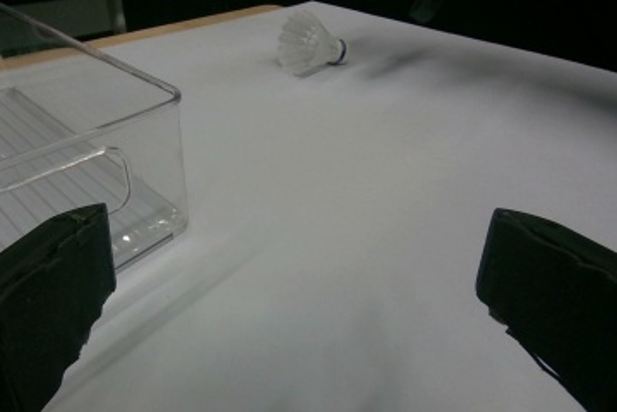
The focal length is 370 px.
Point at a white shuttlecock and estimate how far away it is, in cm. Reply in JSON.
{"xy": [309, 48], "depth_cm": 39.0}
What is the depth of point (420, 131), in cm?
31.4
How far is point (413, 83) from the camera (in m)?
0.396
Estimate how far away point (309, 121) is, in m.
0.318
